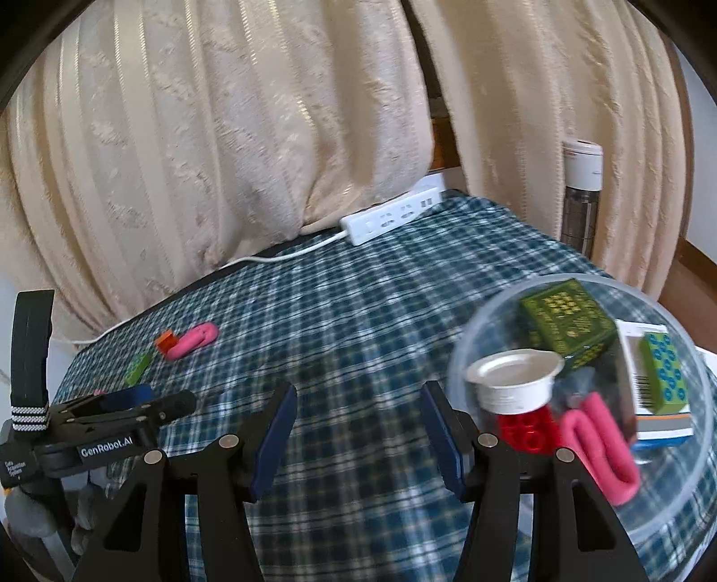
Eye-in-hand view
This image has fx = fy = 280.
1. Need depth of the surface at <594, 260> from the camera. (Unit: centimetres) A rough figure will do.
63 centimetres
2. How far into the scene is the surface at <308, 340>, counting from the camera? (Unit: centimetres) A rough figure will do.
28 centimetres
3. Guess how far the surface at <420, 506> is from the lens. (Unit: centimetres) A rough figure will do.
13 centimetres
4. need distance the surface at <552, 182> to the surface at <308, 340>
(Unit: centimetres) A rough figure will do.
50 centimetres
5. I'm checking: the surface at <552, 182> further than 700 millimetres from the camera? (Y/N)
N
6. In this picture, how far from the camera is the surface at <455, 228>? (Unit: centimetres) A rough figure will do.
38 centimetres
